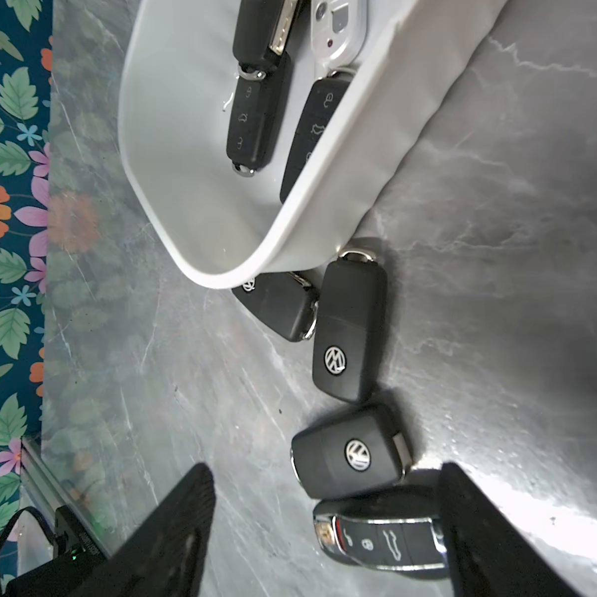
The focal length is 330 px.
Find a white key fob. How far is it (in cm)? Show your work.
Position in the image: (337, 30)
Edge pixels: (311, 39), (364, 39)
Span in pixels = 364 - 311 = 53 px
Real span ≈ 2.8 cm
Depth = focal length · real span / span in pixels = 330 · 2.8 / 53 = 17.4 cm
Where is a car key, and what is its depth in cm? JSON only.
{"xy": [350, 456], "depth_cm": 15.4}
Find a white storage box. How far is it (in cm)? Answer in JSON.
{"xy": [178, 48], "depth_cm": 19.5}
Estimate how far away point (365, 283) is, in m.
0.155
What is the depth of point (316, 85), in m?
0.165
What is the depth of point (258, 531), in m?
0.215
